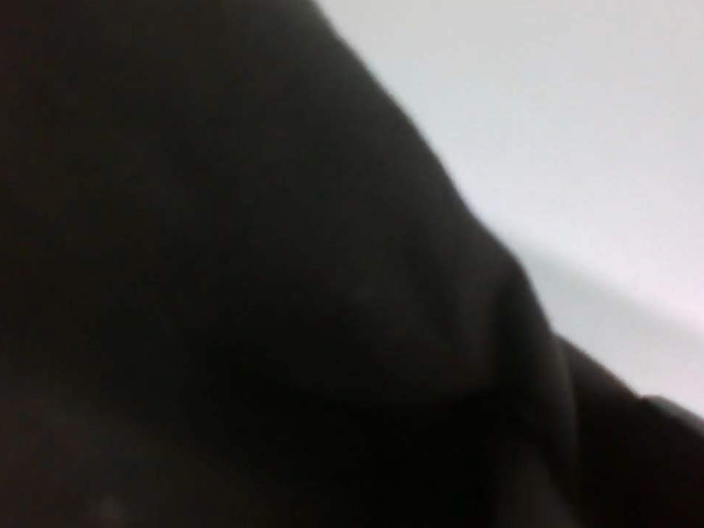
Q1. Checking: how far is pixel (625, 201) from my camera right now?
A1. 13.0 cm.

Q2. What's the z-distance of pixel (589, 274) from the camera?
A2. 12.9 cm.

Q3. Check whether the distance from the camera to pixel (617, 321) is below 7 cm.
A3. No.

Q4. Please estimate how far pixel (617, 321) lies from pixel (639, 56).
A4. 5.1 cm.

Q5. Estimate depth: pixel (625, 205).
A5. 13.0 cm.

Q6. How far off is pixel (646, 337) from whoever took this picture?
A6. 13.1 cm.

